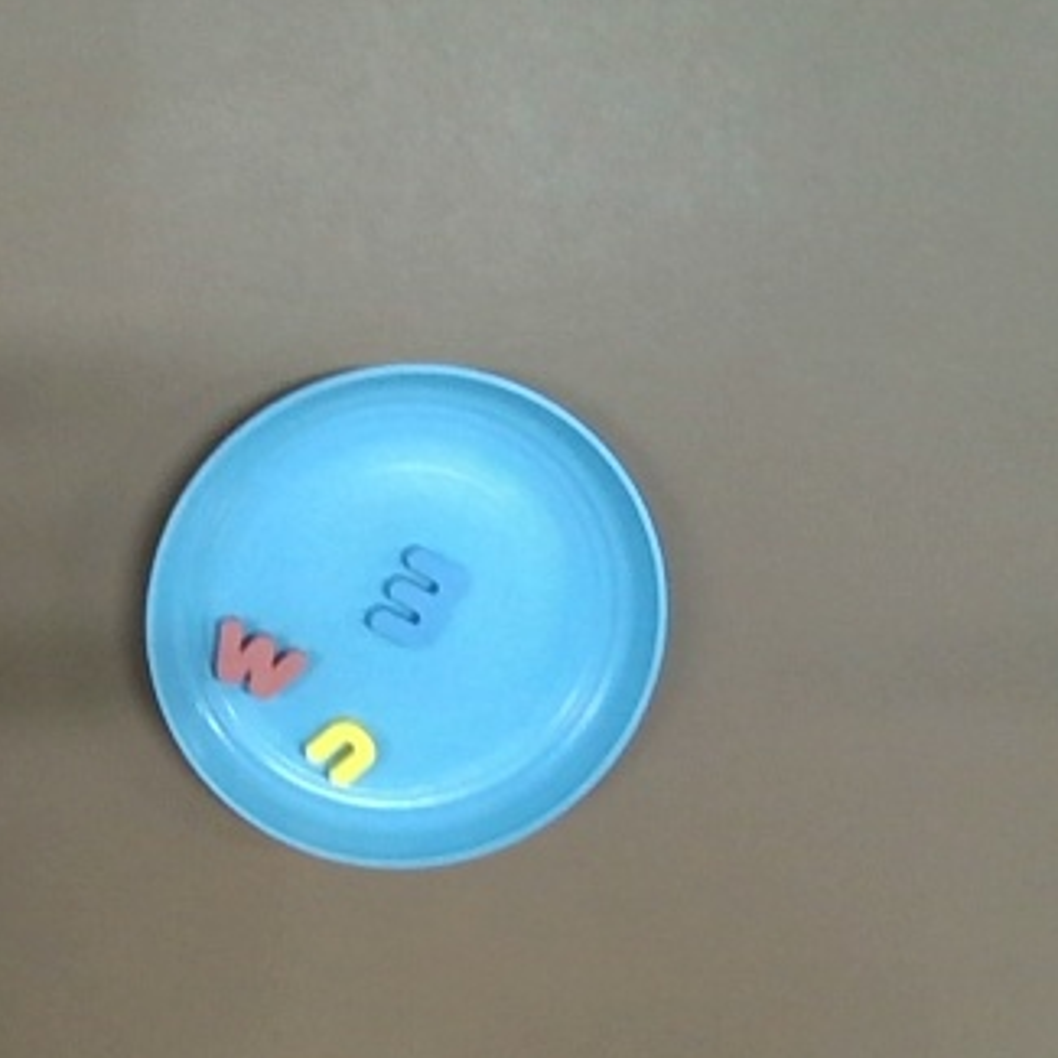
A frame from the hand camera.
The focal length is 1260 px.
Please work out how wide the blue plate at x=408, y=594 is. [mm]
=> 196 millimetres.
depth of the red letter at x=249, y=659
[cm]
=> 48.5 centimetres.
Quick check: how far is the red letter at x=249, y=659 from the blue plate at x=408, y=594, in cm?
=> 6.6 centimetres.
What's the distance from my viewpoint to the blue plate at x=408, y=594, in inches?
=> 19.1 inches.
